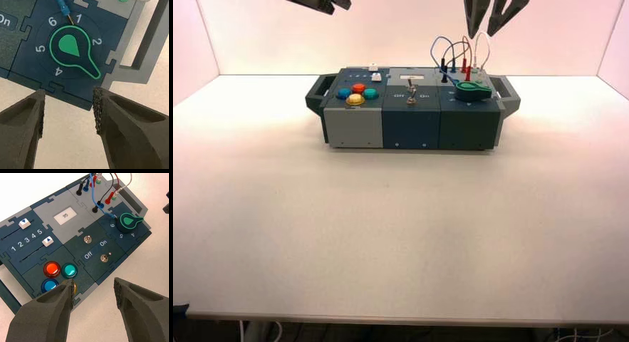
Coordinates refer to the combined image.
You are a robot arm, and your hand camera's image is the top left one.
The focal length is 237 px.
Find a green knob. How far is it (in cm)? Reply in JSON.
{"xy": [69, 48], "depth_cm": 23.3}
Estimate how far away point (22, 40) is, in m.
0.254
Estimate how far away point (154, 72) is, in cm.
34.1
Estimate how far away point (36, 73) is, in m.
0.258
